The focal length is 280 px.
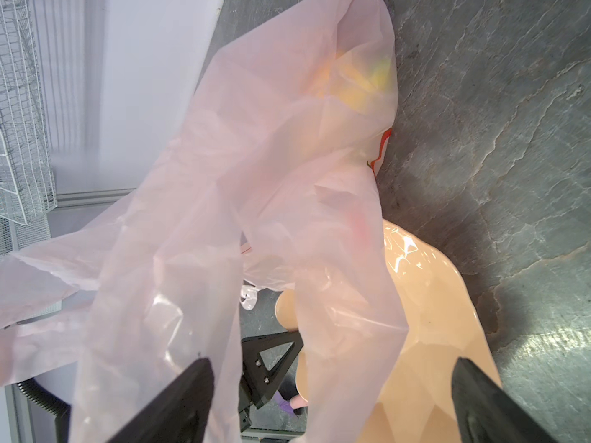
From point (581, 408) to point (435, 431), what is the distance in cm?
11.7

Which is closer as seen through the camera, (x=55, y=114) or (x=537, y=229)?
(x=537, y=229)

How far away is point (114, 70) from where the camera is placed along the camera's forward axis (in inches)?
24.23

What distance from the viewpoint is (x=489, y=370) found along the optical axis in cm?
22.0

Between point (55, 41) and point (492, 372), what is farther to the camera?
point (55, 41)

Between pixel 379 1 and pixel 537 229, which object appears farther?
pixel 379 1

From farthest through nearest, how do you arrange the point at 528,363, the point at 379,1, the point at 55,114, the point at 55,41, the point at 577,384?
1. the point at 55,114
2. the point at 55,41
3. the point at 379,1
4. the point at 528,363
5. the point at 577,384

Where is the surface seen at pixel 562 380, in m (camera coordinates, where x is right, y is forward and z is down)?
(0.217, 0.205, 0.122)

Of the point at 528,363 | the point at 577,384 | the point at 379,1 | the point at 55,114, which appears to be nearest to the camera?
the point at 577,384

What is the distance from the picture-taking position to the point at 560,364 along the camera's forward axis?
20.5 cm

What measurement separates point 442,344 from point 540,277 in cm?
10.1

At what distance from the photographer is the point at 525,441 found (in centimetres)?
5.7

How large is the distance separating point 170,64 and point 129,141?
25.9cm

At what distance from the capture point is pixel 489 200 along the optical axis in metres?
0.227

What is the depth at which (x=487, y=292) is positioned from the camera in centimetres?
24.0

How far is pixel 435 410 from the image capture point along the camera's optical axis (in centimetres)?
25.7

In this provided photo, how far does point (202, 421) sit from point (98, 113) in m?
0.780

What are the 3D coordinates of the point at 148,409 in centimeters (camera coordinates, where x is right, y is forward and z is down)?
(-3.5, 7.6, 4.3)

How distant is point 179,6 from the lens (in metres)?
0.537

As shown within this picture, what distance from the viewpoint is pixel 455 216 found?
253 mm

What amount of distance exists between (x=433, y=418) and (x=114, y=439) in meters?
0.284

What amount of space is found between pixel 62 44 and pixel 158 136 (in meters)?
0.278

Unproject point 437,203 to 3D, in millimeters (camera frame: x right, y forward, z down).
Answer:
(142, 265, -17)
